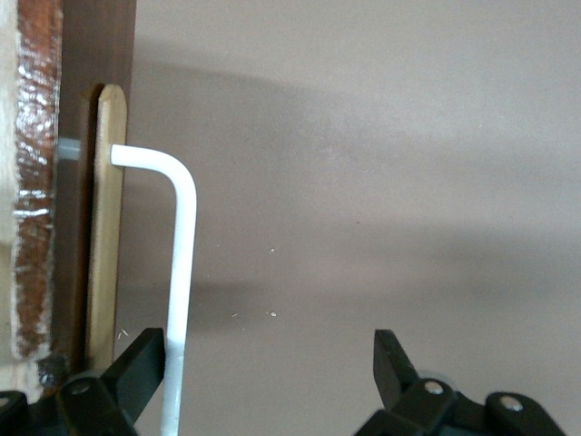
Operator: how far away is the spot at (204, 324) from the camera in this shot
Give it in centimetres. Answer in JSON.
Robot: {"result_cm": 29.0}
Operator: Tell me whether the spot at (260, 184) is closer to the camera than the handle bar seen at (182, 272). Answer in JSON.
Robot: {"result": false}
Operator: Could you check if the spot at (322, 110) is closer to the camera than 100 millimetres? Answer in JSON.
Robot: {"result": false}
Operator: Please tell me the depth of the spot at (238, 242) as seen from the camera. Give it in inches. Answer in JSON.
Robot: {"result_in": 11.3}
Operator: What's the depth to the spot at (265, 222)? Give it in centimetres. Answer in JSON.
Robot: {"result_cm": 28.8}
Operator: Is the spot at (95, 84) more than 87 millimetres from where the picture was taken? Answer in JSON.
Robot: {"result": true}
